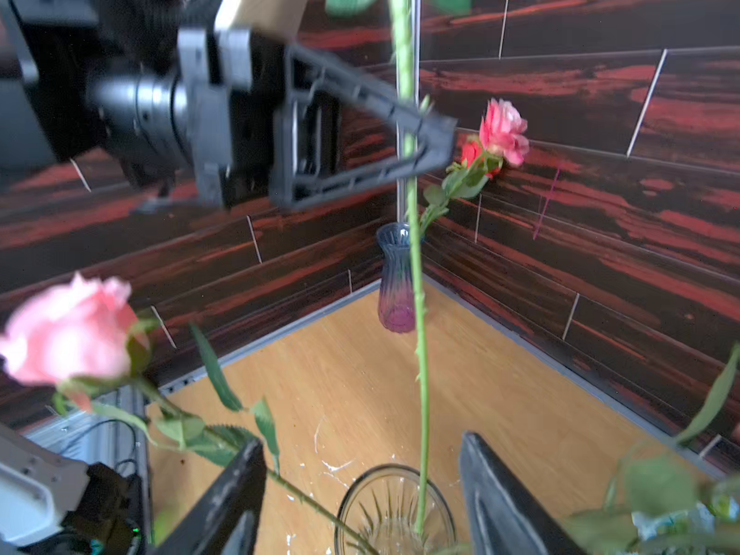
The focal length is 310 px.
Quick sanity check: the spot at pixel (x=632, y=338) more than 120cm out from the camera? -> No
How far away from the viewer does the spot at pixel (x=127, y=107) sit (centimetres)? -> 13.9cm
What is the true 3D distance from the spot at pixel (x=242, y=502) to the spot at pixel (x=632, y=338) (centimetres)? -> 64.1cm
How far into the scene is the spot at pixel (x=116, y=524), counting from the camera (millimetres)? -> 380mm
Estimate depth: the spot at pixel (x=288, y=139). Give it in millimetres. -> 131mm
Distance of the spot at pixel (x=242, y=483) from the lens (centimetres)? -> 8.1cm
